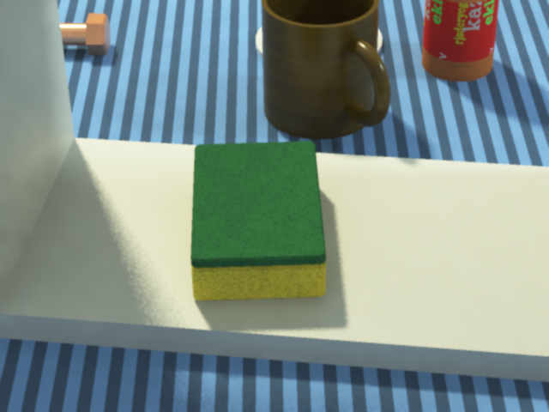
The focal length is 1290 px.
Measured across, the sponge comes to 2.7 inches.
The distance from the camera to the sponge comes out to 26.4 inches.
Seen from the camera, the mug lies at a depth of 30.8 inches.
